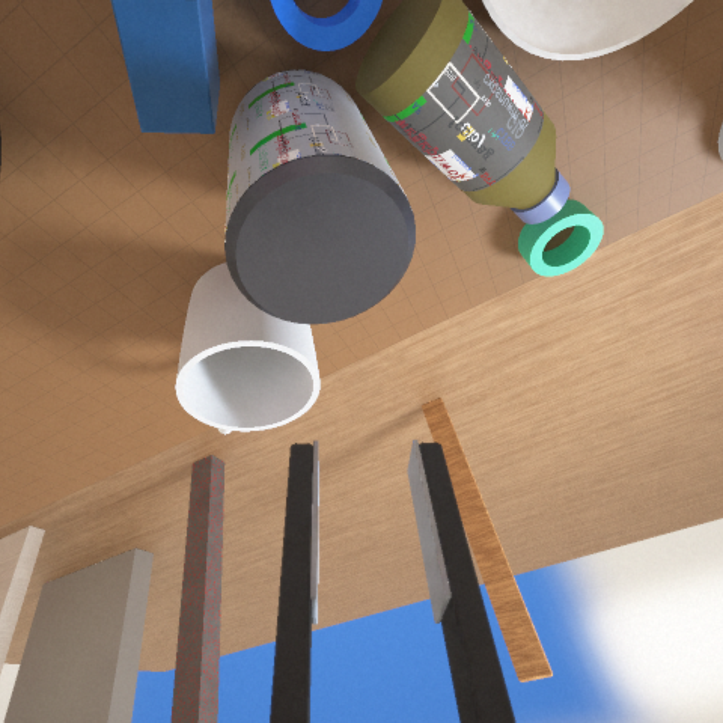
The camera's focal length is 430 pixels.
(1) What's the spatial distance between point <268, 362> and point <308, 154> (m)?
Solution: 0.20
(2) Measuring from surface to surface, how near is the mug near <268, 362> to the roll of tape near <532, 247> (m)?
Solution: 0.16
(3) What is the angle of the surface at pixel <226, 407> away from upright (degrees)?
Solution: 0
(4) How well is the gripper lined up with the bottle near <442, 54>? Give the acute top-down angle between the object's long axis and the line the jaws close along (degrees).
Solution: 40
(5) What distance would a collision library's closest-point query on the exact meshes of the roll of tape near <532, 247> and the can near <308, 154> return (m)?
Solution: 0.13
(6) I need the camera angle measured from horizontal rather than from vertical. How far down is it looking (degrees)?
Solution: 41
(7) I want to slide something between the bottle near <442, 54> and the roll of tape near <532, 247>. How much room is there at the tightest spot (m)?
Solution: 0.03
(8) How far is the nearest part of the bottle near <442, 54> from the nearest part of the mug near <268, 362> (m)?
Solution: 0.11
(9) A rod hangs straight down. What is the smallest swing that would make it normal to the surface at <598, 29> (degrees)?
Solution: 27
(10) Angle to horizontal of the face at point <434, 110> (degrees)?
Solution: 19
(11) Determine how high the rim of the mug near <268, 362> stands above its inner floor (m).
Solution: 0.08
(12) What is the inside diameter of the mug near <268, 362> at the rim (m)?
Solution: 0.08
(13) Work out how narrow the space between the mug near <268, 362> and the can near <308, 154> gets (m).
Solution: 0.04
